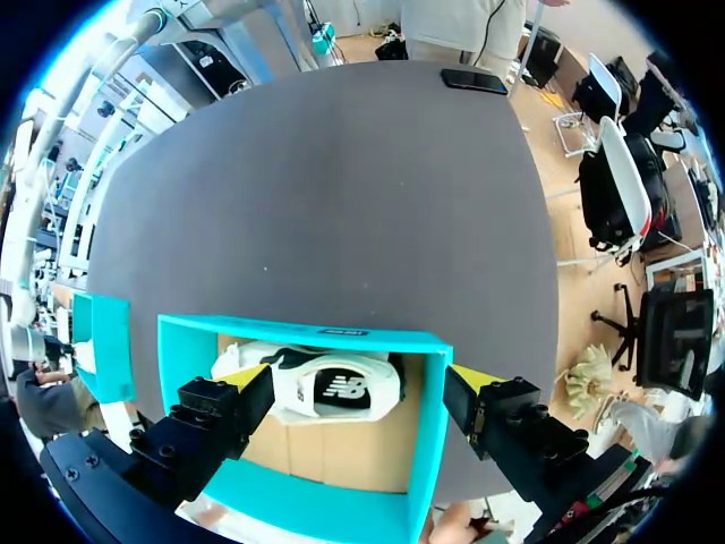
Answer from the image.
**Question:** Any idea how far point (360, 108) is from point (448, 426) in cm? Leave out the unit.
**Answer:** 60.7

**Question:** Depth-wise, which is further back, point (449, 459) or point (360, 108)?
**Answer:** point (360, 108)

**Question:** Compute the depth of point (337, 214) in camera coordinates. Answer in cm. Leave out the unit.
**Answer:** 37.6

